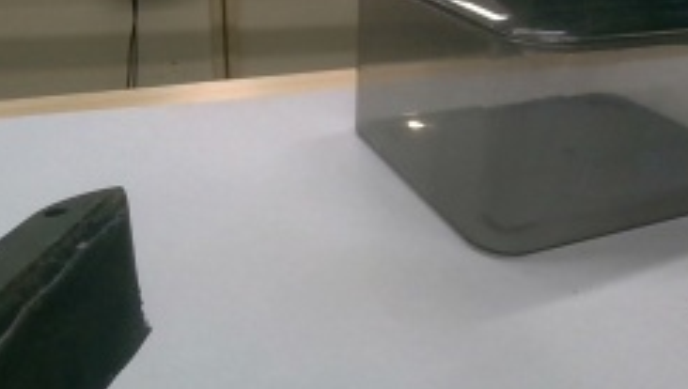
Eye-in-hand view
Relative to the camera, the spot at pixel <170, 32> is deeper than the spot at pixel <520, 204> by 1.18 m.
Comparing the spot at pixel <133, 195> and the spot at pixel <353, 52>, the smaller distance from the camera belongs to the spot at pixel <133, 195>.
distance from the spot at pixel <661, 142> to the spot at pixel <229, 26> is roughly 1.38 m
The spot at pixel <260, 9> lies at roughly 1.54 m from the camera.
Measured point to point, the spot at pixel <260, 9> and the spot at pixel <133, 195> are 1.32 m apart.
